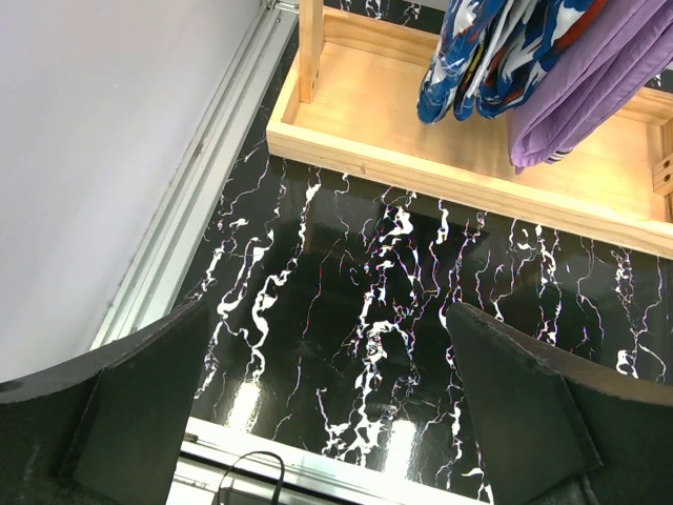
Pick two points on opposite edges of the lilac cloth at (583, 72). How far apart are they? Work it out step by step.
Real span ~ 6.6 cm
Edges: (564, 53), (619, 108)
Span in the image = sqrt((619 - 564)**2 + (108 - 53)**2) = 78 px
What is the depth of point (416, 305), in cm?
49.3
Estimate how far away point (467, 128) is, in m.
0.587
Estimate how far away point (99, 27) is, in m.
0.363
